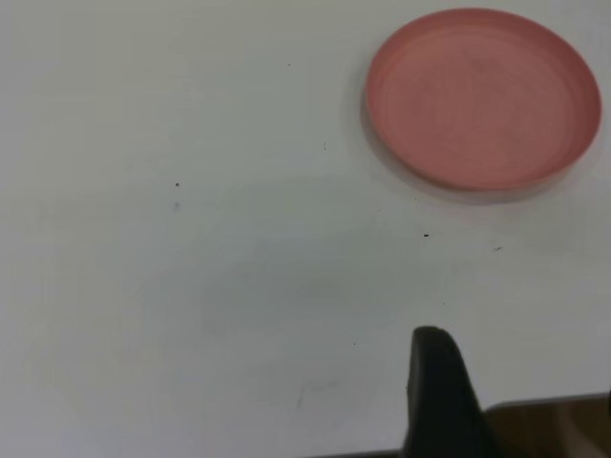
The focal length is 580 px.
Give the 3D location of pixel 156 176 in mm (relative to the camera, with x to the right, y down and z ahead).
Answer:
(-133, -51, 499)

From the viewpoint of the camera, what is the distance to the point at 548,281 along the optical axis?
449mm

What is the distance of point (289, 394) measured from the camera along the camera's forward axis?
1.356ft

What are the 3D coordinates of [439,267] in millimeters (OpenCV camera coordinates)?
(99, 25, 456)

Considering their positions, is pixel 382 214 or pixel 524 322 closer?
pixel 524 322

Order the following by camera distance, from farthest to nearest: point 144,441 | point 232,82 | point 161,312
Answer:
point 232,82, point 161,312, point 144,441

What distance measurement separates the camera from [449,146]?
1.659 ft

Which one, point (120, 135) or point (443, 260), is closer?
point (443, 260)

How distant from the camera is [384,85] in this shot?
53.2cm

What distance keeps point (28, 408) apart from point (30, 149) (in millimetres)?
226

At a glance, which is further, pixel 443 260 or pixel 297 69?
pixel 297 69

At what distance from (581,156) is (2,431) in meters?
0.484

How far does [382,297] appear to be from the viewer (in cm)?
44.6

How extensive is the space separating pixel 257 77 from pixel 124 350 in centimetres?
27.4

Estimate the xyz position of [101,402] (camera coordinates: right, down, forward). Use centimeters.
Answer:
(-14.7, 11.7, 41.3)

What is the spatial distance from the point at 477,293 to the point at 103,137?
0.343 m

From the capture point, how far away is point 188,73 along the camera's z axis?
550mm

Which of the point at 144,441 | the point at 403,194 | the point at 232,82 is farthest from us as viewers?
the point at 232,82

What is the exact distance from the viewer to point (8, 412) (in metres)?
0.411

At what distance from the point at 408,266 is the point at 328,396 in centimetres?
11.8

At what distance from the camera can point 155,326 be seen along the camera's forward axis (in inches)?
17.24

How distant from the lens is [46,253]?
0.467 meters

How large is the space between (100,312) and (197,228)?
0.318 ft
